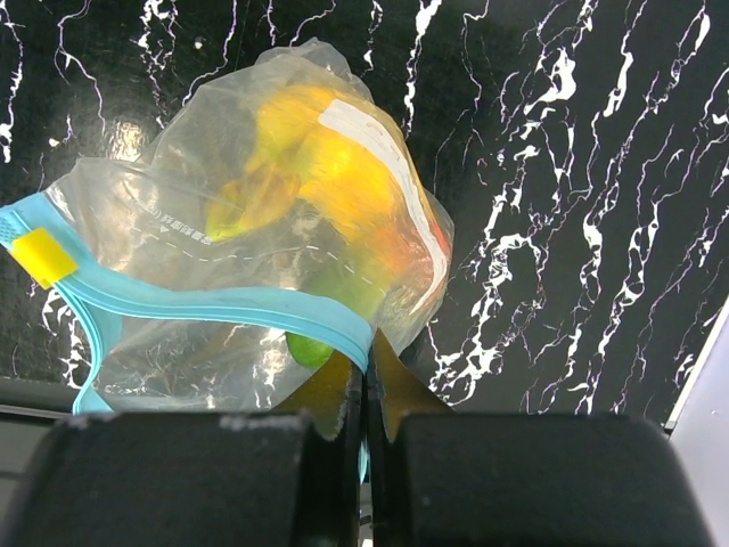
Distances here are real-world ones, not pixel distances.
<question>Work out how far point <662, 145> is from point <179, 440>. Use a full sentence.</question>
<answer>The segment joining point <662, 145> and point <179, 440> has a length of 47.6 cm.</answer>
<question>I'm trying to figure out if point <693, 374> or point <357, 354> is closer to the camera. Which? Use a full sentence.</question>
<answer>Comparing how far point <693, 374> and point <357, 354> are from the camera, the nearer is point <357, 354>.</answer>
<question>nearer the camera? point <179, 440> or point <549, 23>
Use a full sentence.</question>
<answer>In the depth comparison of point <179, 440> and point <549, 23>, the closer one is point <179, 440>.</answer>
<question>How far away from the viewer does point <662, 145> sit? Use a full sentence.</question>
<answer>Looking through the camera, point <662, 145> is about 39.6 cm away.</answer>
<question>Please report the distance between the lens and point <434, 156>. Use a full sentence.</question>
<answer>In camera coordinates, point <434, 156> has a depth of 36.6 cm.</answer>
<question>Let me know whether point <500, 82> is farther from the camera than 30 cm. Write 1 for yes and 0 for no.</question>
<answer>1</answer>
<question>Next, the distance between point <357, 354> and point <693, 374>. Use a full sentence.</question>
<answer>The vector from point <357, 354> to point <693, 374> has a length of 51.4 cm.</answer>
<question>Estimate, in the real 3D scene, the distance from point <500, 82> to point <434, 156>. Use a full sentence.</question>
<answer>The real-world distance between point <500, 82> and point <434, 156> is approximately 7.9 cm.</answer>
